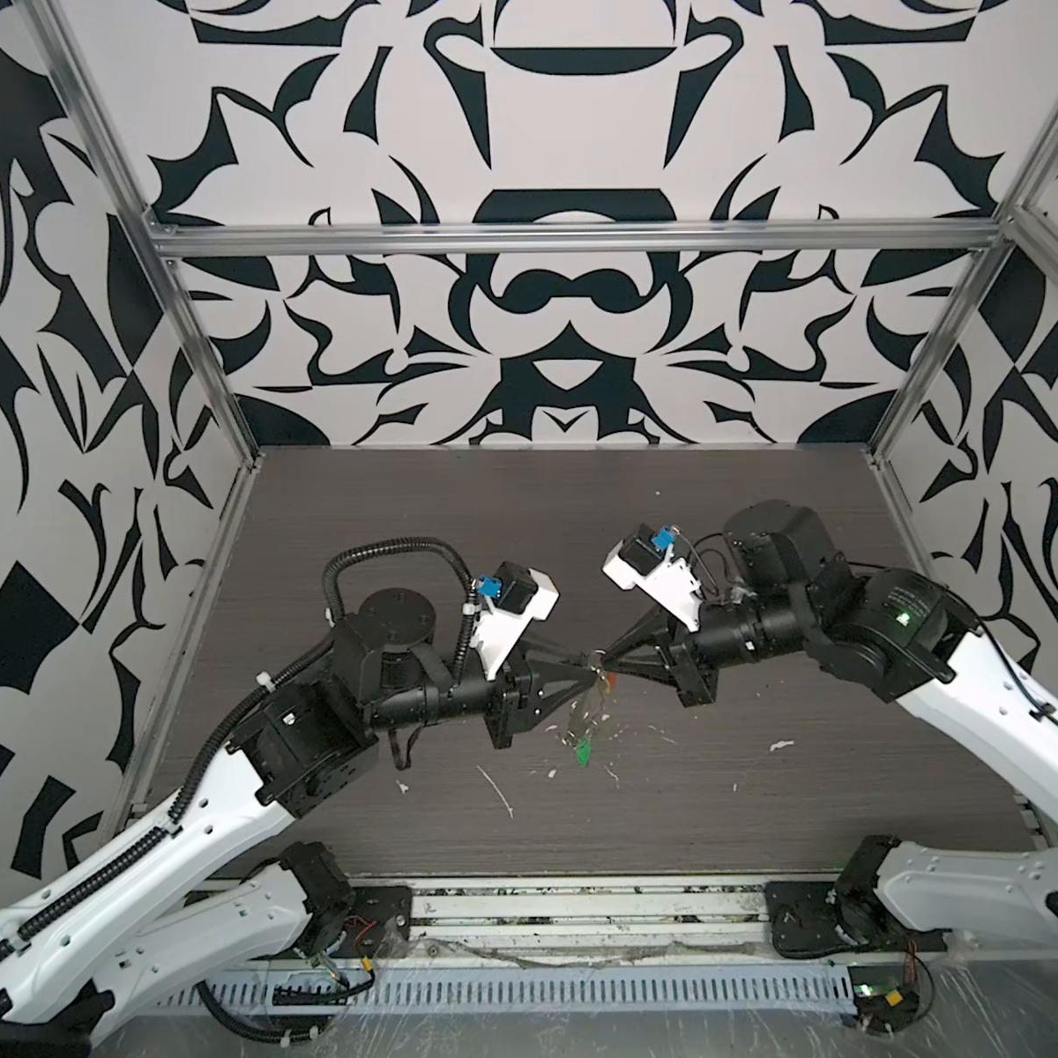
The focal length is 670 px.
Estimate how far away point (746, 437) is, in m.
1.268
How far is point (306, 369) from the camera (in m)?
1.145
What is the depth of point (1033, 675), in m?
0.906
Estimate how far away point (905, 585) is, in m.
0.468
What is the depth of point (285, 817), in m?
0.470
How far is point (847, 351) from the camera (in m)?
1.126
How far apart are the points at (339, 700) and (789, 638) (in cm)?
35.1
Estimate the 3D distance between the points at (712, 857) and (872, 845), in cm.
19.2
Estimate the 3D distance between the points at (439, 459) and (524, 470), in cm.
15.9
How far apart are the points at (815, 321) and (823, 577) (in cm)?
73.3
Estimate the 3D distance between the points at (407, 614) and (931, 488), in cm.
100.4
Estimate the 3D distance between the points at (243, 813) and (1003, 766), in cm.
50.7
